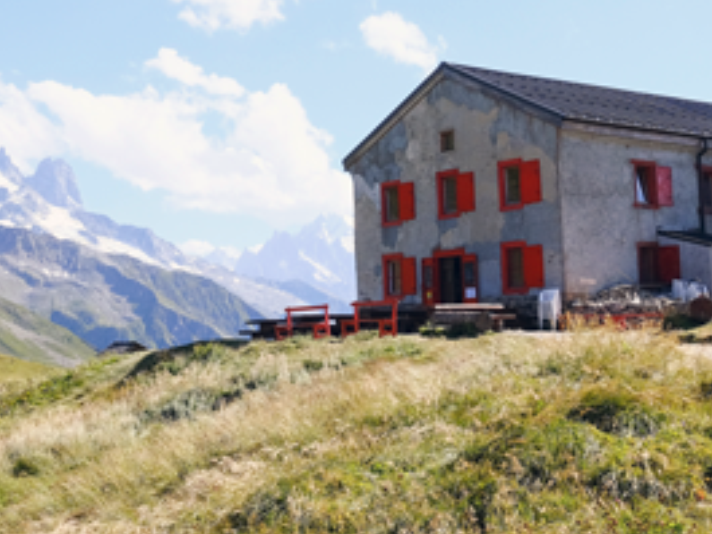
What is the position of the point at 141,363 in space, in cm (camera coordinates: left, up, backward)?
(678, -300, -3141)

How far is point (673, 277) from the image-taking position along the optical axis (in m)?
38.2

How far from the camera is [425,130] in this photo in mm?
40135

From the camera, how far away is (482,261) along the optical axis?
1494 inches

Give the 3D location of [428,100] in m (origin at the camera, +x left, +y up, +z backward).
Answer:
(-2.83, 6.69, -40.09)

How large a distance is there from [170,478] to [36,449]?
5120 millimetres

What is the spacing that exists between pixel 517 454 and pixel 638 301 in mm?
25049

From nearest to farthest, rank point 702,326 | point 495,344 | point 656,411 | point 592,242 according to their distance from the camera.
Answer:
point 656,411 < point 495,344 < point 702,326 < point 592,242

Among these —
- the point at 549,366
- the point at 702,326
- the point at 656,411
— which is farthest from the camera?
the point at 702,326

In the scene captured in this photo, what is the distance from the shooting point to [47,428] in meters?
19.6

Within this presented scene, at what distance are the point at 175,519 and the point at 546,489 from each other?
3853mm

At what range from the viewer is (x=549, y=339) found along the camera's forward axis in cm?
2107

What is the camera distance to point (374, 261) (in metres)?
42.6

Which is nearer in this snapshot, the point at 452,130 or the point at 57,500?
the point at 57,500

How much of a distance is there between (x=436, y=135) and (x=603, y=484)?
30.1 meters

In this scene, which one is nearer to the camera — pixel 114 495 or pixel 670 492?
pixel 670 492

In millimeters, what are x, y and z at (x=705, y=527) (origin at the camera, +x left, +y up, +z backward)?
(-3055, -2265, -9810)

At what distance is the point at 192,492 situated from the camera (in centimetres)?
1221

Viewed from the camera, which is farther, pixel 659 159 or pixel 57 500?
pixel 659 159

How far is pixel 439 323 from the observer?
107ft

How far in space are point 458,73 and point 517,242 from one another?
6967mm

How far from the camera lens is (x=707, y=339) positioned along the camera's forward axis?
24.5m

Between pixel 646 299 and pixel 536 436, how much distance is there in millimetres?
25733
